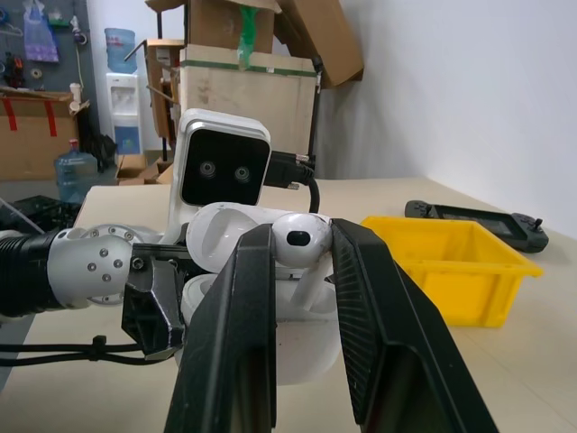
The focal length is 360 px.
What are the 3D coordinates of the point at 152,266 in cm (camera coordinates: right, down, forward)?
(-5.2, 2.0, 14.2)

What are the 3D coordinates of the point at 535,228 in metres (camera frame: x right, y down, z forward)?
(0.423, 0.021, 0.591)

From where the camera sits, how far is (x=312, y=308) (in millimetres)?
115

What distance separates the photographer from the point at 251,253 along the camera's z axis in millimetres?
76

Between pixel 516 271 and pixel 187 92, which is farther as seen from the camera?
pixel 187 92

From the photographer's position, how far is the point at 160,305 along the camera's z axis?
11.7 cm

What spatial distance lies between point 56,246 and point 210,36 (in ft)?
2.938

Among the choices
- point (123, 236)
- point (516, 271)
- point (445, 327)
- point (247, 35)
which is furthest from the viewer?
point (247, 35)

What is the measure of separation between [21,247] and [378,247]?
9.72 inches

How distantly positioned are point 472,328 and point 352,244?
1.254 feet

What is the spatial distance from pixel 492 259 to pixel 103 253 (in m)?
0.405

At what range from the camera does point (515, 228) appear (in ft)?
2.012

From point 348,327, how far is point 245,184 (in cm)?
12.8

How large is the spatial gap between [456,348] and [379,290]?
0.052ft

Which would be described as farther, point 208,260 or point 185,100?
point 185,100

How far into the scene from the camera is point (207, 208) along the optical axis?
131 mm

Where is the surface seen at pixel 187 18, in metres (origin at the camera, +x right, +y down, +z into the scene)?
(-0.267, -0.548, 0.978)

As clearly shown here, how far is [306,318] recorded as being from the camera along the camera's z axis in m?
0.116

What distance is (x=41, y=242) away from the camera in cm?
23.4

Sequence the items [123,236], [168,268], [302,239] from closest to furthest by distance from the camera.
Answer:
[302,239] < [168,268] < [123,236]

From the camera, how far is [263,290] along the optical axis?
6.6 cm

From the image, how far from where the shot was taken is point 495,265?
352 millimetres

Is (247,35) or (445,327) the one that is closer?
(445,327)
